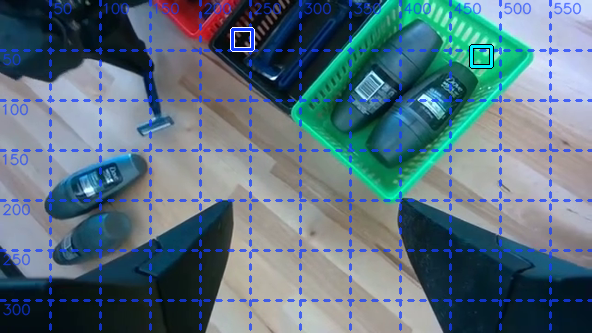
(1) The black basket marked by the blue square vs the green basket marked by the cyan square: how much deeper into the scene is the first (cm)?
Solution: Measured from the camera, the black basket marked by the blue square sits behind the green basket marked by the cyan square by 5.6 cm.
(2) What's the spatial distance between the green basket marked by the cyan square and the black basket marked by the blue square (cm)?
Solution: Taking depth into account, the green basket marked by the cyan square and the black basket marked by the blue square are 21.8 cm apart.
